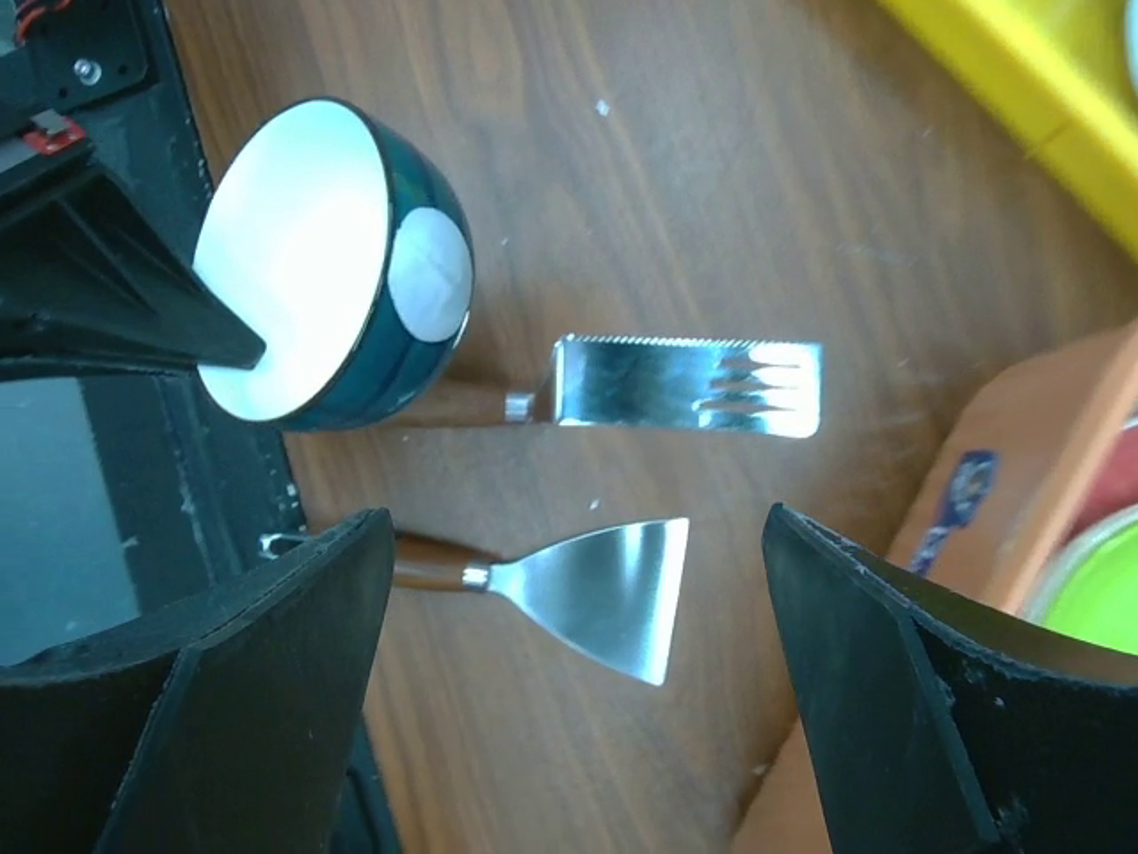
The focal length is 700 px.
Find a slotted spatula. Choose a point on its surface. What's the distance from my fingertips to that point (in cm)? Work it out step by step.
Where the fingertips would meet: pixel (576, 522), depth ≈ 14.9 cm
Slotted spatula: pixel (673, 383), depth ≈ 37.0 cm
Forward = object depth - fingertip depth = 37.0 - 14.9 = 22.1 cm
Right of the fingertips ≈ 4.9 cm
Down from the fingertips ≈ -4.7 cm
Distance = √(forward² + right² + down²) = √(22.1² + 4.9² + (-4.7)²) = 23.1 cm
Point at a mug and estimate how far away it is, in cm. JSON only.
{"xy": [333, 241], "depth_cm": 25.7}
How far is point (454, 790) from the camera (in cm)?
38.7
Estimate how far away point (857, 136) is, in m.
0.36
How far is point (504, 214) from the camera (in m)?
0.38
